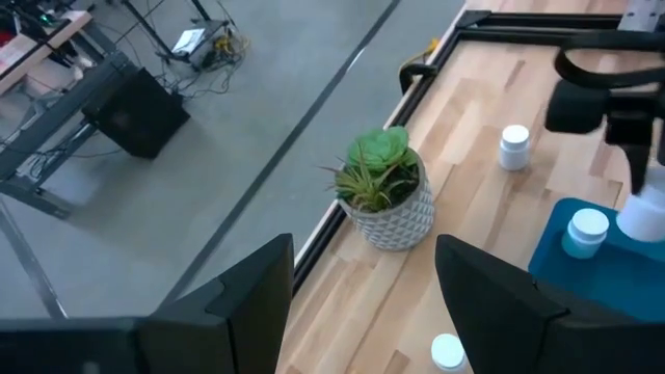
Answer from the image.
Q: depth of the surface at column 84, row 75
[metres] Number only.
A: 2.231
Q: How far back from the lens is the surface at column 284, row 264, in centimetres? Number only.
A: 8.9
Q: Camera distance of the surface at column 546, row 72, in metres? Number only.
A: 0.635
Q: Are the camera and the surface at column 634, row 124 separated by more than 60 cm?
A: no
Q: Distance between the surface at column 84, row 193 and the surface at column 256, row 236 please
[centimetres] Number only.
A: 172.5
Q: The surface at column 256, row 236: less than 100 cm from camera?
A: no
